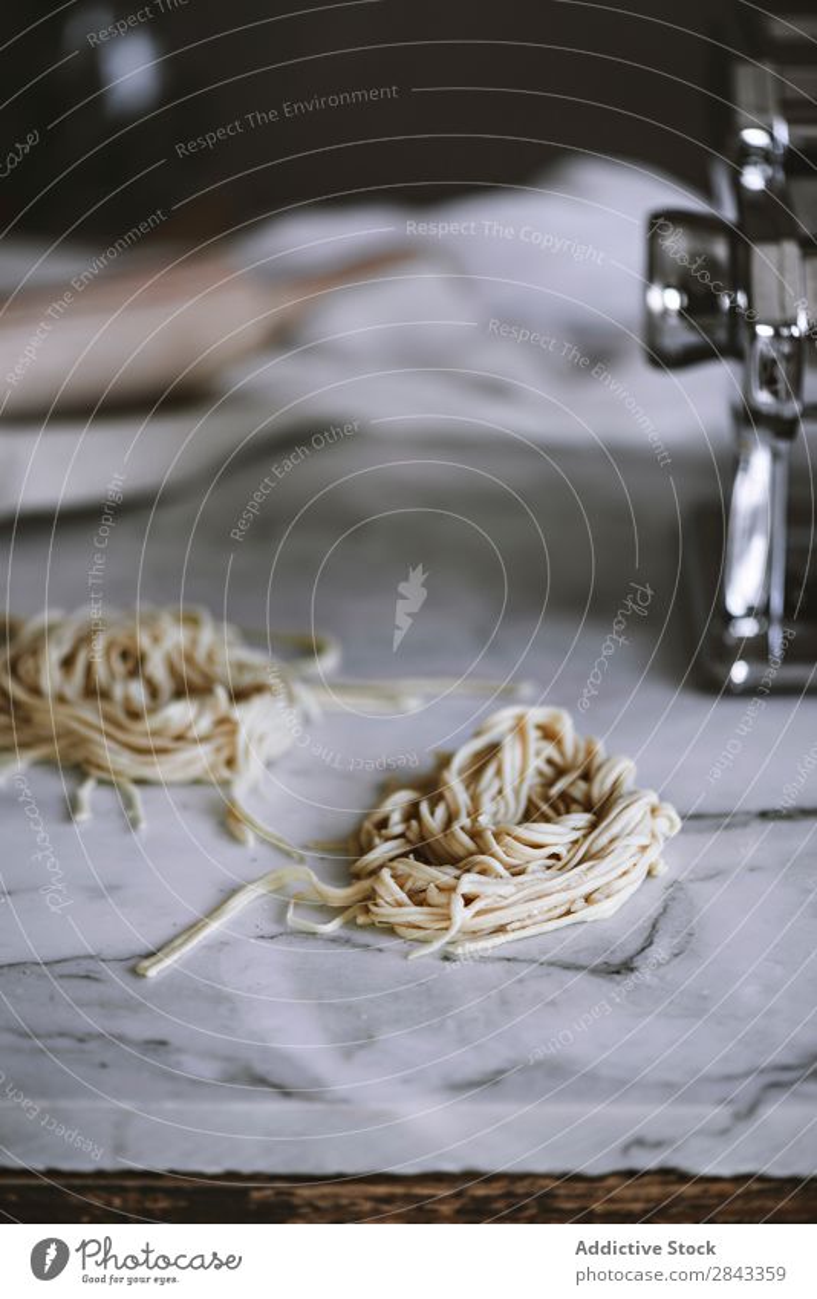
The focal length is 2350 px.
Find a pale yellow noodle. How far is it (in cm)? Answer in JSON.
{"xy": [485, 845], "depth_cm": 68.9}
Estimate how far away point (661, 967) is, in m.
0.662
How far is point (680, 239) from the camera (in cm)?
76.9
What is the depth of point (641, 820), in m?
0.701
